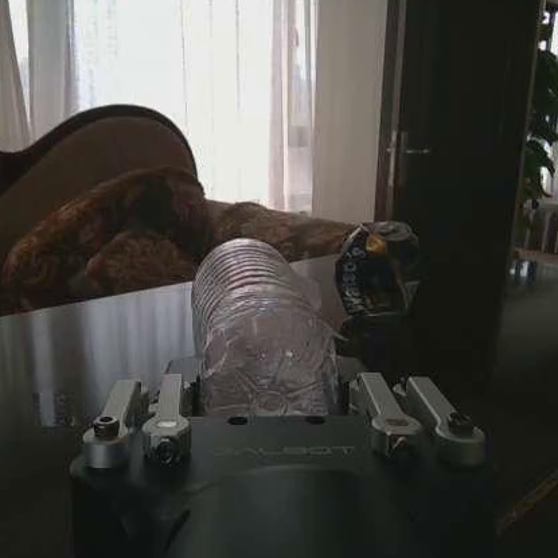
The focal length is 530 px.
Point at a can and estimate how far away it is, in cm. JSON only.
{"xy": [374, 269], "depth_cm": 53.5}
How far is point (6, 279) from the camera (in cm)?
145.9
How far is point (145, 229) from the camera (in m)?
1.635
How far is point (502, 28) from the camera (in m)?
2.361
